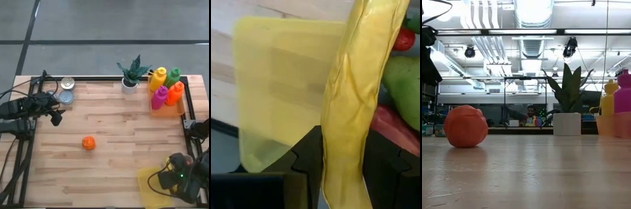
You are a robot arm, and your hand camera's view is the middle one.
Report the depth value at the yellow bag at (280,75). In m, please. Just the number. 0.268
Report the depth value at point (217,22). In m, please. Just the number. 0.268
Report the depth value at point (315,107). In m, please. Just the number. 0.269
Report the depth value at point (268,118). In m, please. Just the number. 0.295
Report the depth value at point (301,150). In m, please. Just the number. 0.074
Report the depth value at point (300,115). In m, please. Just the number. 0.280
